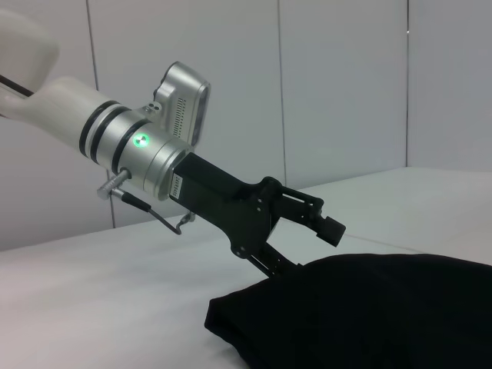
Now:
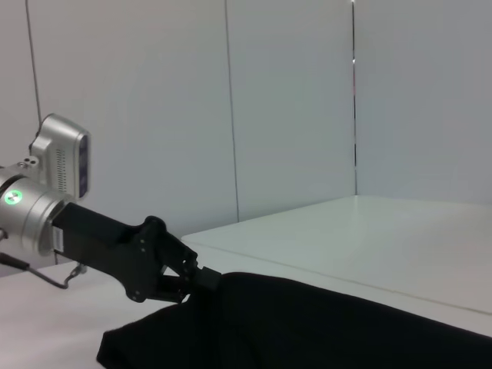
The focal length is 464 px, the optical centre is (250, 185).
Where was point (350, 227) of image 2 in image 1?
[401, 197]
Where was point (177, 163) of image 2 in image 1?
[227, 132]
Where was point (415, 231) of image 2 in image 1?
[471, 201]
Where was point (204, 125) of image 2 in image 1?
[254, 95]
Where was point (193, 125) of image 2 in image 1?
[242, 95]
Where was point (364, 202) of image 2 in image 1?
[415, 174]
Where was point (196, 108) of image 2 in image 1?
[246, 77]
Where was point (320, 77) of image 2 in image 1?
[372, 44]
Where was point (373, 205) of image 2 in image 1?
[425, 177]
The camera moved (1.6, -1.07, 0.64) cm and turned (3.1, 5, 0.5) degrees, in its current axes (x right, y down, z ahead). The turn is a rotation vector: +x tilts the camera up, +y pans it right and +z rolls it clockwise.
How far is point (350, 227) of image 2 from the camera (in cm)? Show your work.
Same point in image 1: (401, 197)
Lens distortion: small
Without the rotation = (401, 197) rotated by (-3.1, -5, -0.5) degrees = (358, 220)
Disparity in x = 358 − 350 = 8 px, too small to triangulate
Estimated depth ≈ 89.5 cm
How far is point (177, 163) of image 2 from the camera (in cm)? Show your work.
Same point in image 1: (227, 132)
Lens distortion: small
Without the rotation = (227, 132) rotated by (-3.1, -5, -0.5) degrees = (186, 157)
Disparity in x = 186 − 177 = 9 px, too small to triangulate
Estimated depth ≈ 93.8 cm
